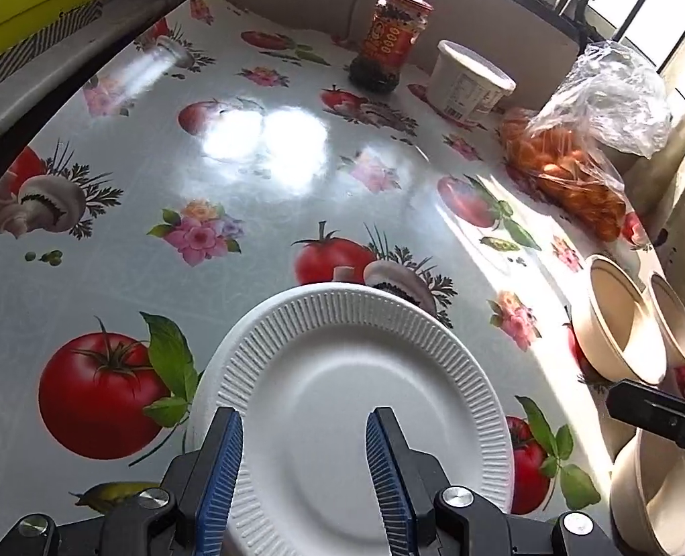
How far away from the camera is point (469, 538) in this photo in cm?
6.2

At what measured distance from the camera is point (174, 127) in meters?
0.311

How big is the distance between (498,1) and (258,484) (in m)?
0.788

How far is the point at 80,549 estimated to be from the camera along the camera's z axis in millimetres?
55

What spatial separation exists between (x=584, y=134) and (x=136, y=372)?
1.932 ft

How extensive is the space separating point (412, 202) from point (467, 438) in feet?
0.695

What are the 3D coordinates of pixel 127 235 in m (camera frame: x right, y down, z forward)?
(-0.133, -0.029, 0.232)

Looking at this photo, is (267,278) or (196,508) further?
(267,278)

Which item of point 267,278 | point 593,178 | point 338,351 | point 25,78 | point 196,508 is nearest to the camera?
point 196,508

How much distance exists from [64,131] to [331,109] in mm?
268

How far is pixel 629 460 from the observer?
0.763 ft

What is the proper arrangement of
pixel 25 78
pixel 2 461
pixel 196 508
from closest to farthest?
pixel 196 508 → pixel 2 461 → pixel 25 78

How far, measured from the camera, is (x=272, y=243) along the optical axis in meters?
0.270

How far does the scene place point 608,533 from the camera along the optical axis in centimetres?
22.2

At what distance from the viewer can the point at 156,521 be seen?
0.211ft

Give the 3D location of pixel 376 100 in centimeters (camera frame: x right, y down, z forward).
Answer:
(4.5, -22.1, 47.9)

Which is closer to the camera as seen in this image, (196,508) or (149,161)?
(196,508)

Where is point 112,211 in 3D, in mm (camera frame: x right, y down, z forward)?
(-149, -47, 238)

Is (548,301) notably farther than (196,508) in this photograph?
Yes

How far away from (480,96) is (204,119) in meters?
0.362

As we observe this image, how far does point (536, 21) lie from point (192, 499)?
837 mm

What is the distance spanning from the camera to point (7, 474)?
0.415 ft

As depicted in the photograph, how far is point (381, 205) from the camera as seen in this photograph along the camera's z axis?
0.338 m
